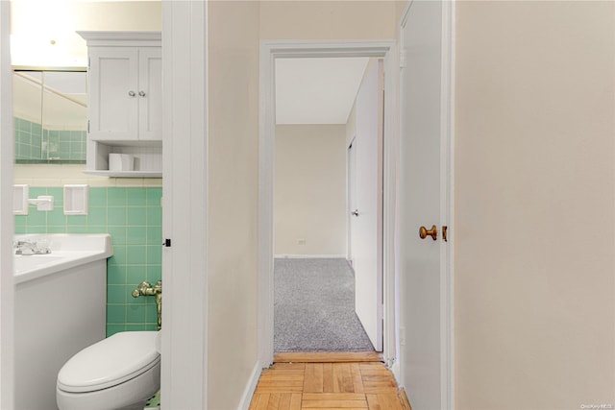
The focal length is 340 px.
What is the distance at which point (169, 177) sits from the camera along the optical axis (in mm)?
1080

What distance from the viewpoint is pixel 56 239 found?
194 cm

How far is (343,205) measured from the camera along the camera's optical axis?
6320 millimetres

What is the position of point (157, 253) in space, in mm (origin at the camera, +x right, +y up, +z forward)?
(-895, -286, 2006)

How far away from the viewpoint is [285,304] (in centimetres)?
335

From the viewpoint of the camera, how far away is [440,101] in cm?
123

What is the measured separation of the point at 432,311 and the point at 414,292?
0.26 m

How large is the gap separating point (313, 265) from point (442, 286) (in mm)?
4424

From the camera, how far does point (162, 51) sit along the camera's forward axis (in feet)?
3.56

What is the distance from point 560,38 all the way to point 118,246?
7.15ft

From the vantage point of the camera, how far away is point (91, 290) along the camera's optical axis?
73.5 inches

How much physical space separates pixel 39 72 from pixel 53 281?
1.26 m

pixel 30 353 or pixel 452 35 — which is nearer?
pixel 452 35

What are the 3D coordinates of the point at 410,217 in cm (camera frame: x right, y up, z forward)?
(51, -6, 166)

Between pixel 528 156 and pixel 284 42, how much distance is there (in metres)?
1.75

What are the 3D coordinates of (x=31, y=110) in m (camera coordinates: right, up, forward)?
(-1.59, 0.54, 1.94)

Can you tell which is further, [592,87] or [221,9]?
[221,9]

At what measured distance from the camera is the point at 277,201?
6293 mm

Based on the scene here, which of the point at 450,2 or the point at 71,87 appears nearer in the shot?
the point at 450,2

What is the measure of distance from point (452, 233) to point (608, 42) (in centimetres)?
71

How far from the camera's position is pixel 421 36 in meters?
1.50

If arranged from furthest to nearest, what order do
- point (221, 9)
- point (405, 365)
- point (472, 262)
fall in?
1. point (405, 365)
2. point (221, 9)
3. point (472, 262)

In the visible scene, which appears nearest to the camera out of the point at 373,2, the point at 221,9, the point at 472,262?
the point at 472,262
